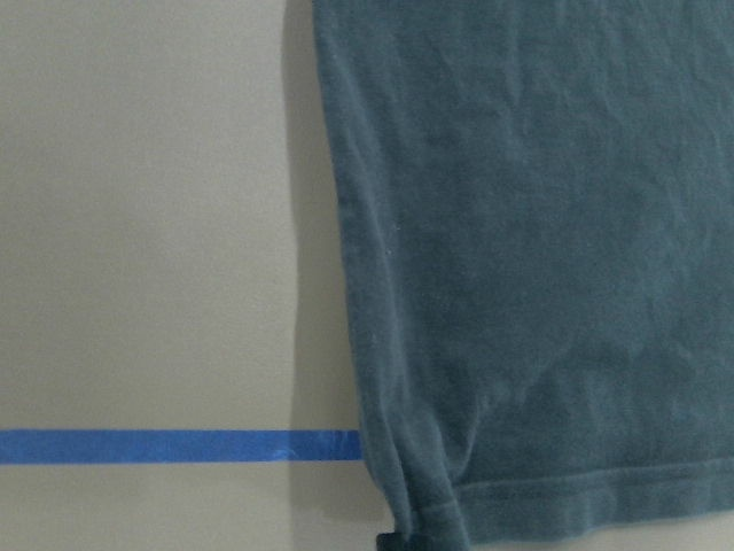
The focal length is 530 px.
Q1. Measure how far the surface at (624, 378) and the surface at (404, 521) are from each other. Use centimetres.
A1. ~11.4 centimetres.

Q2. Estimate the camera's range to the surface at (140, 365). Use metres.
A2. ~0.163 metres.

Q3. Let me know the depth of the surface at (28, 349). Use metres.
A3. ~0.154 metres.

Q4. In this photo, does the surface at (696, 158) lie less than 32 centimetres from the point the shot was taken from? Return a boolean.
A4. True

